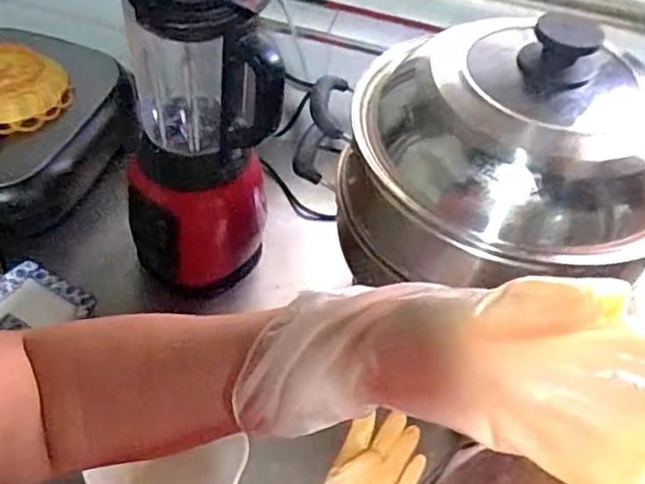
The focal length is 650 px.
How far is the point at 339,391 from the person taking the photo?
0.34 metres

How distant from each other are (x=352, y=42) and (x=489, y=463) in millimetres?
662

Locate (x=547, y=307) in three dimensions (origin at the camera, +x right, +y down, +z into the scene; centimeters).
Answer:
(8.9, 2.6, 27.0)

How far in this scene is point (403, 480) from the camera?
735mm

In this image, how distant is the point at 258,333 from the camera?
35.2cm

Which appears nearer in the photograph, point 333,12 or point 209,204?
point 209,204

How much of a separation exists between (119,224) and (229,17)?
15.62 inches

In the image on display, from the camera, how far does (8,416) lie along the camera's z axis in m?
0.34

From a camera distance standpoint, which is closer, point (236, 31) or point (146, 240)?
point (236, 31)

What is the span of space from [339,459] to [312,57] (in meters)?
0.63

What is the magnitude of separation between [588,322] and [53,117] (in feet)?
2.68

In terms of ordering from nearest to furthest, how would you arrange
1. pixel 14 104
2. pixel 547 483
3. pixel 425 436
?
pixel 547 483 < pixel 425 436 < pixel 14 104

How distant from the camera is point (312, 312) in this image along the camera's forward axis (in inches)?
13.59

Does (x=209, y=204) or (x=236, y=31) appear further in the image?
(x=209, y=204)

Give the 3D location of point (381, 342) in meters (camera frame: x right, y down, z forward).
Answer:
(0.029, 0.051, 0.329)

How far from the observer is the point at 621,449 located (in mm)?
280

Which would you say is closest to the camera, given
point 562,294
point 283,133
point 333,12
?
point 562,294

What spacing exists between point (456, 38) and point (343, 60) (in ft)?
1.32

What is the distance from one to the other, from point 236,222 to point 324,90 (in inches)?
8.87

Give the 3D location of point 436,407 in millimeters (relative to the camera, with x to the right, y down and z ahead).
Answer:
(56, 83, 329)

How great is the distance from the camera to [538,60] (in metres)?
0.62

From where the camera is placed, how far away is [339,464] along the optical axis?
0.72 m

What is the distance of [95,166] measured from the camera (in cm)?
86.6
